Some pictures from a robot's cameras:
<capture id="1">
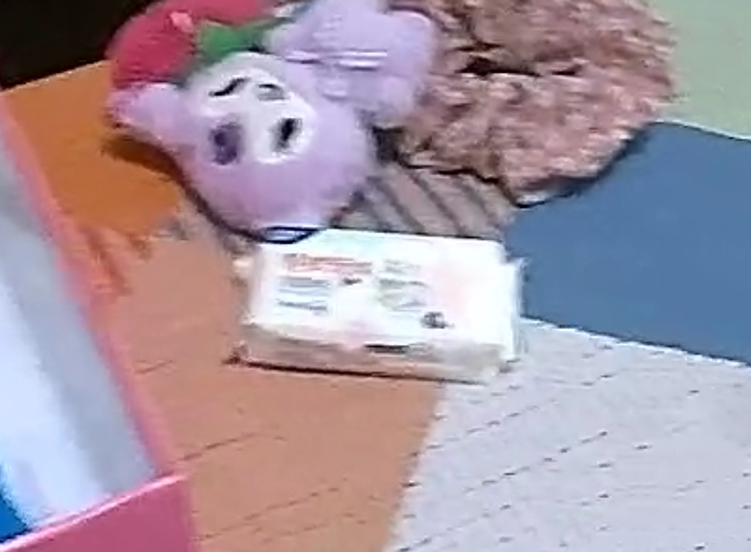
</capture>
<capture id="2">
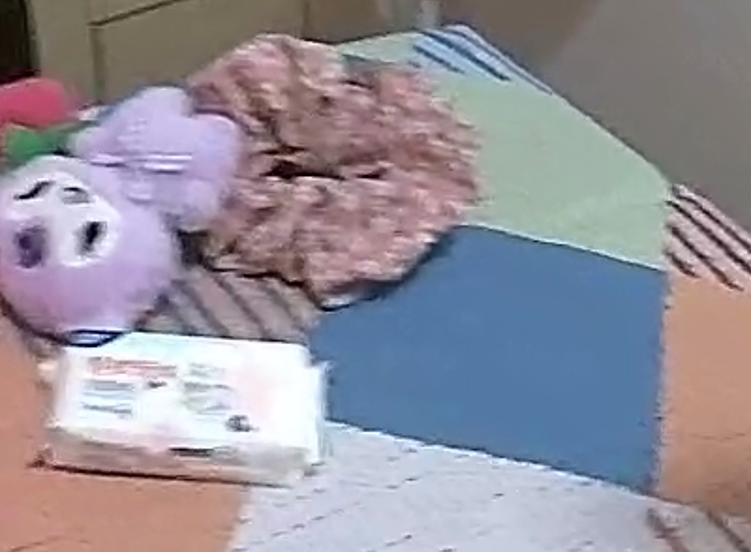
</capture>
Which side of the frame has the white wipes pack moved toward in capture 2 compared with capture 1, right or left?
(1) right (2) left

2

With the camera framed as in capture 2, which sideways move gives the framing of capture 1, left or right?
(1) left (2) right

1

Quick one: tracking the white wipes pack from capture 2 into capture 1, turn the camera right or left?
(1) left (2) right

2

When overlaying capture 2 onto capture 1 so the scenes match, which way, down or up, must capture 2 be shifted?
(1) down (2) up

2

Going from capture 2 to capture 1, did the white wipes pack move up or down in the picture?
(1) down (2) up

2

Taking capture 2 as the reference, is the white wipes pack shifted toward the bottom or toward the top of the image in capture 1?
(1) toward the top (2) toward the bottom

1

